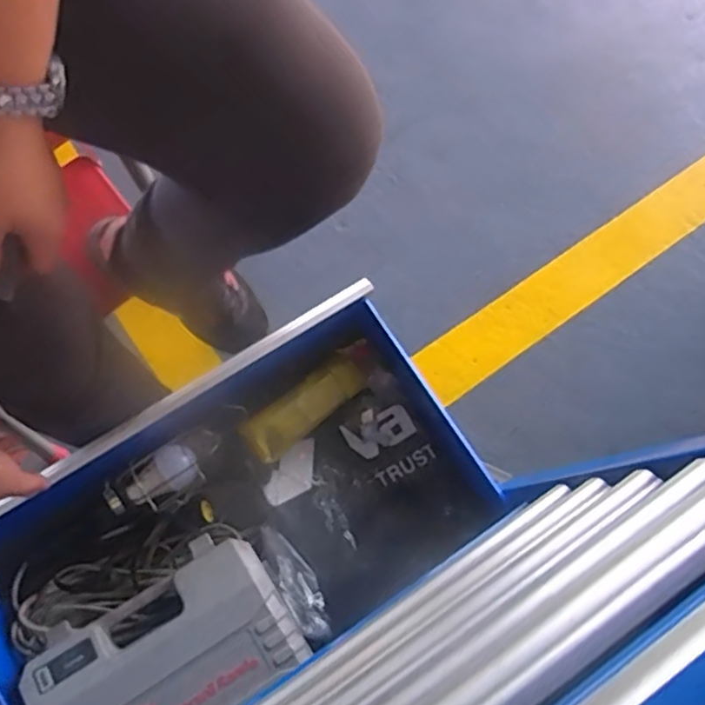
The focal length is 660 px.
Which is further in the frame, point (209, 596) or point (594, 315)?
point (594, 315)

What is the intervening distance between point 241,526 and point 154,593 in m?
0.131

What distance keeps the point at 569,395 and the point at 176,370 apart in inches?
27.65

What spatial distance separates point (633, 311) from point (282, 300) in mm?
667

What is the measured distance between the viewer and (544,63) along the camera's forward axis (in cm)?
138.8

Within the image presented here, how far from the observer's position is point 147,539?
0.845 metres

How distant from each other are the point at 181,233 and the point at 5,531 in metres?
0.440

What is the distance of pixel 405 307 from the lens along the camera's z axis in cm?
124.9

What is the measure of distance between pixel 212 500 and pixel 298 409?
16.3 cm

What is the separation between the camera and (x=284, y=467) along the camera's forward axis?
34.71 inches

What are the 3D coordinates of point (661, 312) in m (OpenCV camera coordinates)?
(0.591, -0.076, 1.264)

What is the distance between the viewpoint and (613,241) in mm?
1264

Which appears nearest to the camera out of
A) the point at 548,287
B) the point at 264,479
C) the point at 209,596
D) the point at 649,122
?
the point at 209,596

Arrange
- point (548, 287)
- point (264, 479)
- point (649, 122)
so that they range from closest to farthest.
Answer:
point (264, 479) < point (548, 287) < point (649, 122)

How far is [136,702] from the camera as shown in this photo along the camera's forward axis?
707 mm

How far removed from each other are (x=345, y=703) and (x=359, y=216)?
0.940 m

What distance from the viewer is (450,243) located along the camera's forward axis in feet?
4.166

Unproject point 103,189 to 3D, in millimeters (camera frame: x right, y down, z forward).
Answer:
(-352, -230, 939)

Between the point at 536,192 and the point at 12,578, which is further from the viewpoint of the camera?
the point at 536,192

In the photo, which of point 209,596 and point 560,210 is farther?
point 560,210

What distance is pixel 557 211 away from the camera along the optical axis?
4.189ft

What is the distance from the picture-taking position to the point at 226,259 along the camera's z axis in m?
0.728

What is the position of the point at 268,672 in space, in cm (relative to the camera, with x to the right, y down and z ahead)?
(-9.3, 35.3, 72.8)
